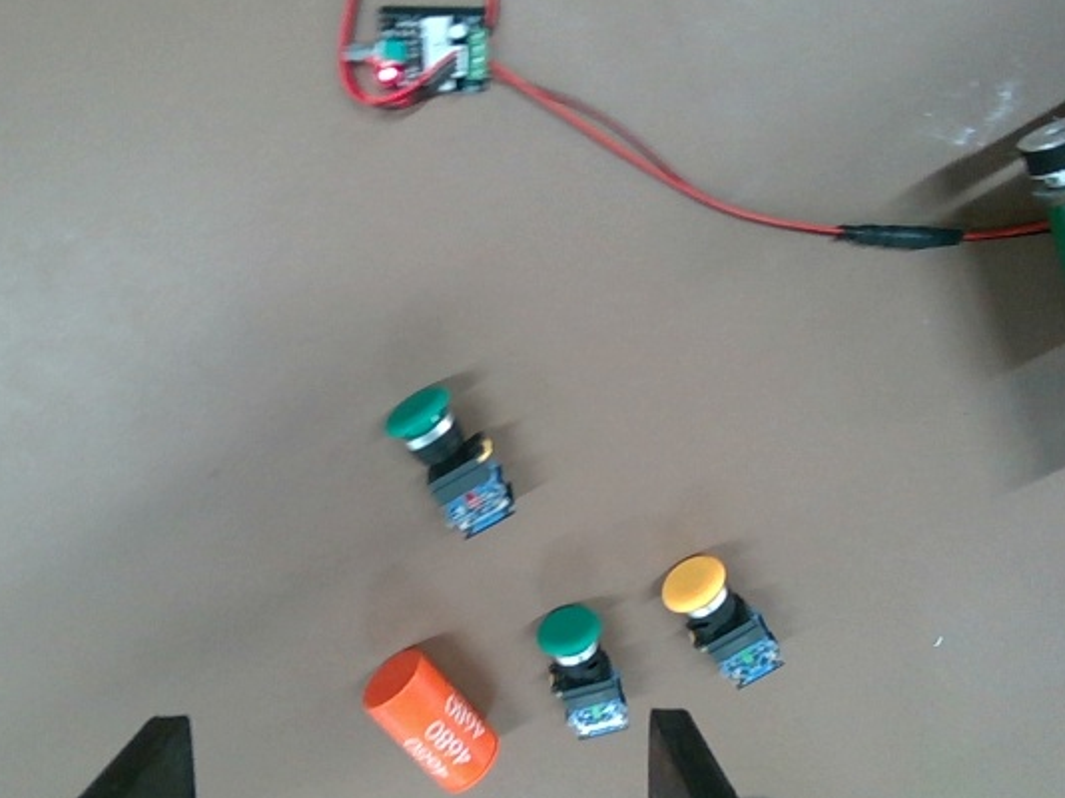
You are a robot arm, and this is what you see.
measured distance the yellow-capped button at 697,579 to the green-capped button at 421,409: 18.5 cm.
